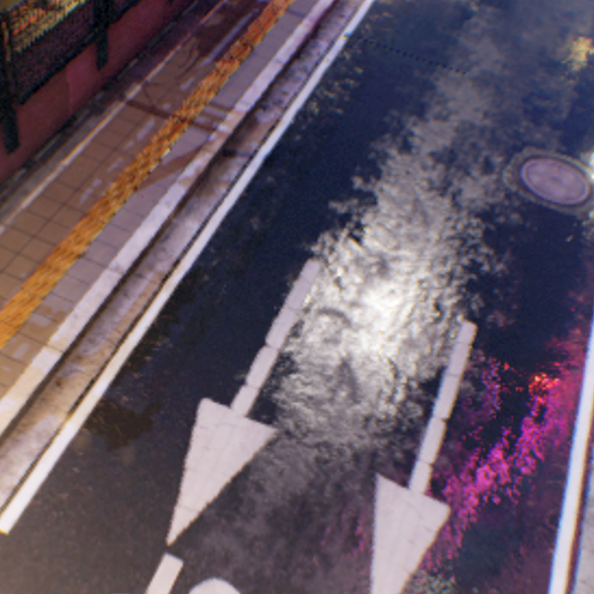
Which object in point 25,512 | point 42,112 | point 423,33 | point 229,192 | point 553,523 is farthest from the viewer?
point 423,33

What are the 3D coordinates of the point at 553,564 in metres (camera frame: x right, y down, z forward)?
(2.57, 2.77, 7.27)

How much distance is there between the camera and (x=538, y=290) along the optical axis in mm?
10036

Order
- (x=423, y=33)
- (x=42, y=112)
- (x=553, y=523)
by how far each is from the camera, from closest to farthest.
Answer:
(x=553, y=523), (x=42, y=112), (x=423, y=33)

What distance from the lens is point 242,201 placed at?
33.1 feet

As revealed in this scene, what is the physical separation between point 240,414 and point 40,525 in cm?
247

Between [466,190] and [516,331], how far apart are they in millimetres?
2747

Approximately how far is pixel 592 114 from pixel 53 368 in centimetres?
1051

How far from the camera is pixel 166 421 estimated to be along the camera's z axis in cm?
741

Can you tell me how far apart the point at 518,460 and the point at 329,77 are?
7493 mm

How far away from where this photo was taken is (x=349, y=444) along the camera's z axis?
7.71m

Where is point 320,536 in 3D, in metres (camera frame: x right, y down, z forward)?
(0.22, 2.44, 6.90)

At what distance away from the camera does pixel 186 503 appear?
6806 mm

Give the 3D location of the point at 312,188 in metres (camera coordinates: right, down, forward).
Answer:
(0.15, -1.53, 10.59)

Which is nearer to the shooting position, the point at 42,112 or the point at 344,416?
the point at 344,416

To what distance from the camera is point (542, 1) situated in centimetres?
1609

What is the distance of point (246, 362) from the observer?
8.18 m

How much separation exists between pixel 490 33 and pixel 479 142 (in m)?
3.67

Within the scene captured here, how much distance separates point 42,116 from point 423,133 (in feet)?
19.8

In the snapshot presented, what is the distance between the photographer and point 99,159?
385 inches

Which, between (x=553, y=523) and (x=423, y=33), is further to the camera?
(x=423, y=33)

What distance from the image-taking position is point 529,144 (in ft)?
40.7

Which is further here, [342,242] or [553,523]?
[342,242]
